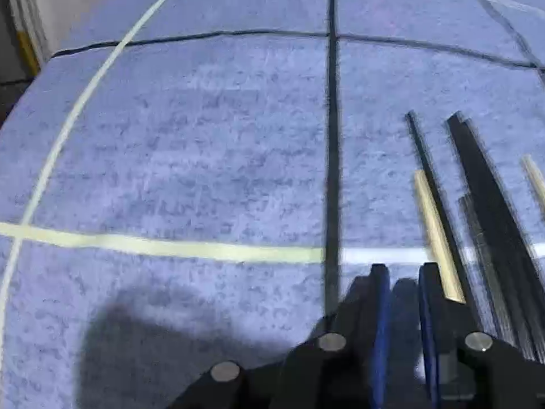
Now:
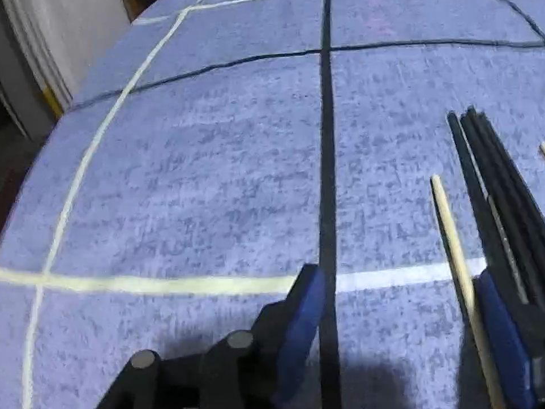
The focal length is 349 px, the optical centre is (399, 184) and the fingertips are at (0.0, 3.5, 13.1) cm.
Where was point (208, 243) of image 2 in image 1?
[212, 208]
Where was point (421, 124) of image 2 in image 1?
[421, 121]
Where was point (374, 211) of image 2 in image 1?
[376, 195]
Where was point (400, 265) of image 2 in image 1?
[400, 246]
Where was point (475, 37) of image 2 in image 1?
[471, 48]
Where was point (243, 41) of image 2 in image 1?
[249, 12]
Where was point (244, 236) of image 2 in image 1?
[251, 205]
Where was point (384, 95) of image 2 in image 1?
[387, 89]
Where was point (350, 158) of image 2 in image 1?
[355, 143]
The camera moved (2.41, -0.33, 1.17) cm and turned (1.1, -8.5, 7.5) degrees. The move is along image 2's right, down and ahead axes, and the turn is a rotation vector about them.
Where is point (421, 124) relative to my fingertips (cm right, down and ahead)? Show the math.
In image 1: (421, 121)
Lens distortion: small
Corrected for the turn = (421, 121) rotated by (-1.1, 8.5, -7.5) degrees = (465, 121)
Shift in x = 465 − 421 = 44 px
Pixels from centre = 465 − 399 = 66 px
Depth = (focal length × move right − pixels from centre × move ahead) ÷ shift = (349 × 2.41 − 66 × 1.17) ÷ 44 = (841.09 − 77.22) ÷ 44 = 763.87 ÷ 44 = 17.4 cm
Right of the camera = (x − centre x) × depth ÷ focal length = (421 − 399) × 17.4 ÷ 349 = 1.1 cm
Down from the camera = (y − centre y) × depth ÷ focal length = (124 − 184) × 17.4 ÷ 349 = -3.0 cm
Offset = (right, down, depth) − fingertips = (1.1, -3.0, 17.4) − (0.0, 3.5, 13.1) = (1.1, -6.5, 4.3) cm
Would closing now pinch that exact spot? no
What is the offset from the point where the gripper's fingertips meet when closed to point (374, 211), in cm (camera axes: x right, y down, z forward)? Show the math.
In image 1: (376, 195)
Lens distortion: small
Corrected for the turn = (376, 195) rotated by (-1.1, 8.5, -7.5) degrees = (430, 201)
Shift in x = 430 − 374 = 56 px
Pixels from centre = 430 − 399 = 31 px
Depth = (focal length × move right − pixels from centre × move ahead) ÷ shift = (349 × 2.41 − 31 × 1.17) ÷ 56 = (841.09 − 36.27) ÷ 56 = 804.82 ÷ 56 = 14.4 cm
Right of the camera = (x − centre x) × depth ÷ focal length = (374 − 399) × 14.4 ÷ 349 = -1.0 cm
Down from the camera = (y − centre y) × depth ÷ focal length = (211 − 184) × 14.4 ÷ 349 = 1.1 cm
Offset = (right, down, depth) − fingertips = (-1.0, 1.1, 14.4) − (0.0, 3.5, 13.1) = (-1.0, -2.4, 1.3) cm
Would closing now pinch that exact spot? no
